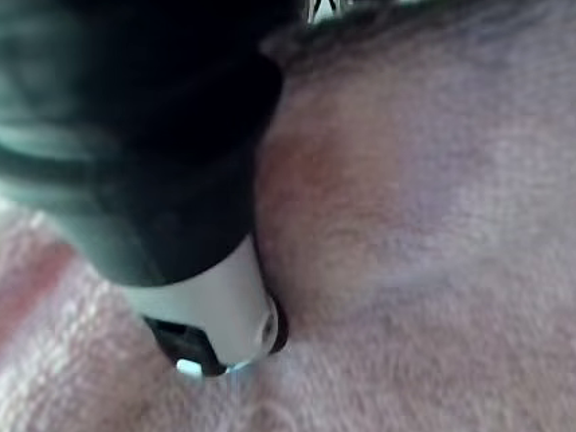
Depth estimate for the surface at (58, 71), please. I need it in centimetres. -> The camera sees the surface at (58, 71) at a depth of 4.5cm.
17cm — is the surface at (439, 373) closer than that to the camera? -> yes
depth of the surface at (142, 370)
I need it in centimetres. -> Seen from the camera, the surface at (142, 370) lies at a depth of 10.1cm.
Check: the surface at (46, 252) nearer than 4cm to camera? -> no
Between the surface at (471, 405) and the surface at (439, 373), how far is it (centimetres)? -> Between the surface at (439, 373) and the surface at (471, 405), the distance is 1.0cm.
What depth would a depth sensor at the camera report for the surface at (471, 405) (centimetres)? -> The surface at (471, 405) lies at roughly 9.3cm from the camera.
